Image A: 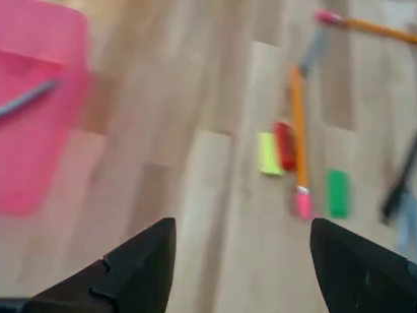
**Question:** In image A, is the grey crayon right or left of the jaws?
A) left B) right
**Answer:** A)

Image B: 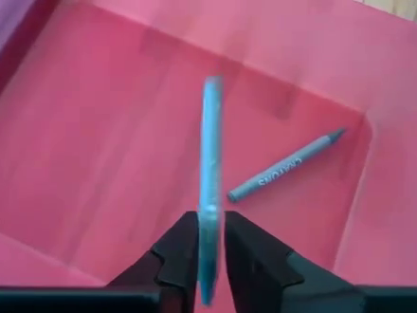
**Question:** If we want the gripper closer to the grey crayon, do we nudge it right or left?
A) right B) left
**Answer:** A)

